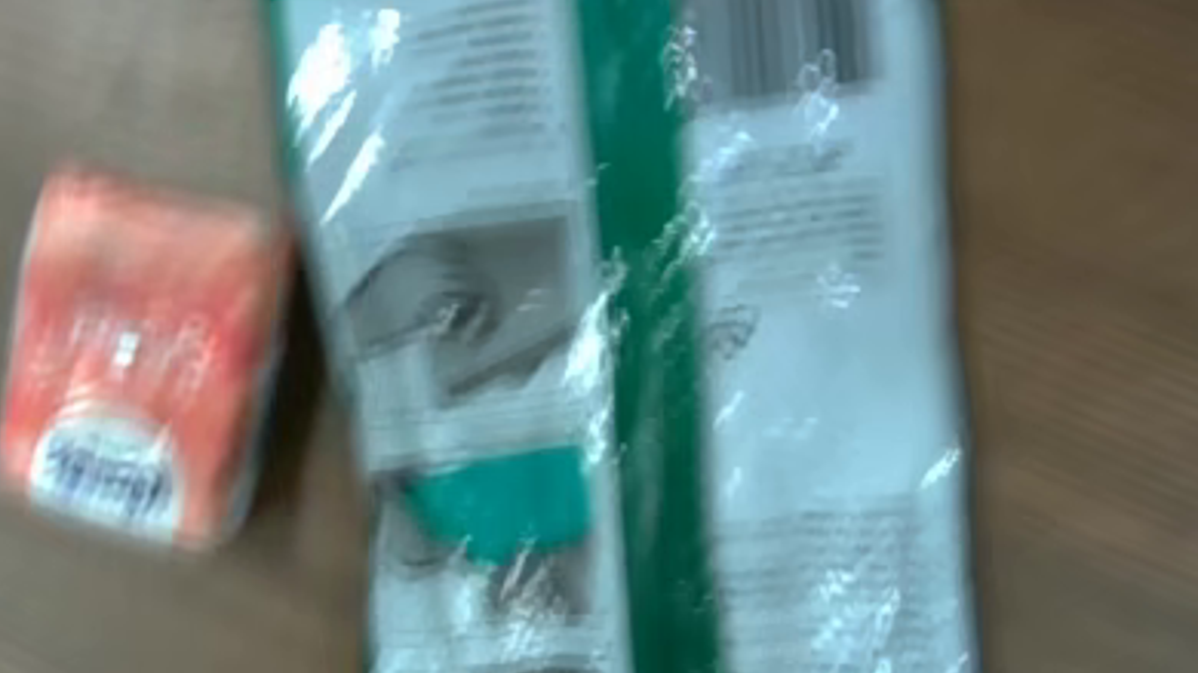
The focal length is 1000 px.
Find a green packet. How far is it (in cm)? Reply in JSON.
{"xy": [612, 109], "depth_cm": 20.0}
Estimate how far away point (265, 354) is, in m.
0.217
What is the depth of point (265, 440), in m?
0.240
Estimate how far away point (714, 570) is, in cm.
20.7
